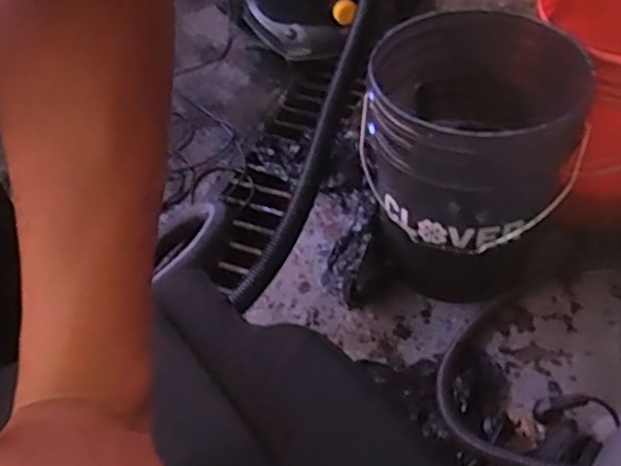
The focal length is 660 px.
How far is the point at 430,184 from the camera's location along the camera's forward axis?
3.095ft

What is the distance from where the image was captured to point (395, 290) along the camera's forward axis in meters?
1.168

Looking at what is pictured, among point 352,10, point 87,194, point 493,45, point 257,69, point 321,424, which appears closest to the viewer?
point 87,194

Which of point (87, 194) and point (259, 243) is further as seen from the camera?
point (259, 243)

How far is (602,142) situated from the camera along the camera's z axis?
102.7cm

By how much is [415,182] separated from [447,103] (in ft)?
0.761

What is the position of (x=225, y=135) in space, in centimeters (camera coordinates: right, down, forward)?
(-19.8, -23.0, 154.8)

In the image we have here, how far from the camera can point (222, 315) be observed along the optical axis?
0.489 metres

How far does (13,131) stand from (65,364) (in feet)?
0.357

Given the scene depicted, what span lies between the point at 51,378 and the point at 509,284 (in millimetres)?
975

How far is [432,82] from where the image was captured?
1.139 m

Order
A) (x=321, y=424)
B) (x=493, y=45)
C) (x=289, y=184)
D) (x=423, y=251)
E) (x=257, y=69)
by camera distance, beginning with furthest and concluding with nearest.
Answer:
(x=257, y=69) > (x=289, y=184) > (x=423, y=251) > (x=493, y=45) > (x=321, y=424)

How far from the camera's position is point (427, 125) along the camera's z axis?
2.816 ft

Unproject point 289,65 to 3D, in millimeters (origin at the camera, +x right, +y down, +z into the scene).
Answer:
(-53, -433, 1703)

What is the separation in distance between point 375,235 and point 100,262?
95.0cm

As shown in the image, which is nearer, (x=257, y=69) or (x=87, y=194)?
(x=87, y=194)

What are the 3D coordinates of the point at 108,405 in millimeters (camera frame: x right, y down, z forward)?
(-92, 79, 301)

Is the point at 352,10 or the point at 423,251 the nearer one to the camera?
the point at 423,251

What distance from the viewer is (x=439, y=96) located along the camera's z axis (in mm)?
1133

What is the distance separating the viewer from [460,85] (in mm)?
1113

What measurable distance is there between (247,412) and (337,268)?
78.7cm

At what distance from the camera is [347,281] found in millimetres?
1180

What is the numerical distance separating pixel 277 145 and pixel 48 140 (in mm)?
1210
